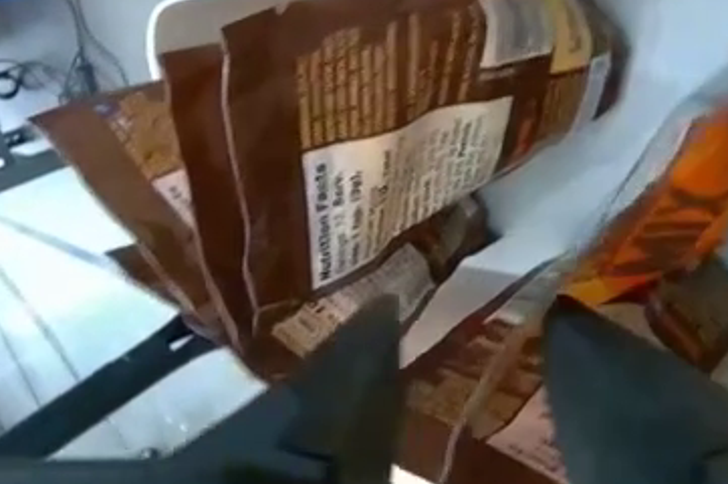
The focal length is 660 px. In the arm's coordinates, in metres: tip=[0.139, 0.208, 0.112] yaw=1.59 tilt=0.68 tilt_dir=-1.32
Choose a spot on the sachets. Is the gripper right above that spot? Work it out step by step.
Sachets: at (398, 140)
Going straight down, the gripper lands at: (703, 120)
Error right in the image ≈ -0.048 m
Error up in the image ≈ 0.008 m (as if seen from straight overhead; perspective puts the point's pixel below the landing spot)
Image right, in the arm's axes = (cos(yaw), sin(yaw)) = (cos(1.59), sin(1.59)) = (-0.019, 1.000)
Image up, in the arm's axes = (-sin(yaw), cos(yaw)) = (-1.000, -0.019)
Move = error right · image right + error up · image up = -0.048 · (-0.019, 1.000) + 0.008 · (-1.000, -0.019) = (-0.007, -0.048) m
Goal = tip + move = (0.139, 0.208) + (-0.007, -0.048) = (0.132, 0.160) m
Length of the move = √((-0.007)² + (-0.048)²) = 0.049 m
Lined up (within 0.02 m)? 0.049 ≥ 0.02, so no
